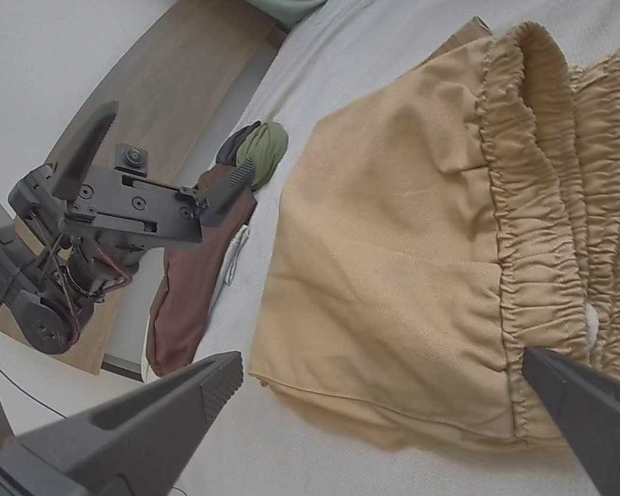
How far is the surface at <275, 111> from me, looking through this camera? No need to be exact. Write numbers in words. Twenty-four inches
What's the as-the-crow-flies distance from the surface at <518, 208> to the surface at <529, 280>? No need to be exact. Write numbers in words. One inch
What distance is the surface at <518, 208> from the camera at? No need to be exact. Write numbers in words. Four inches
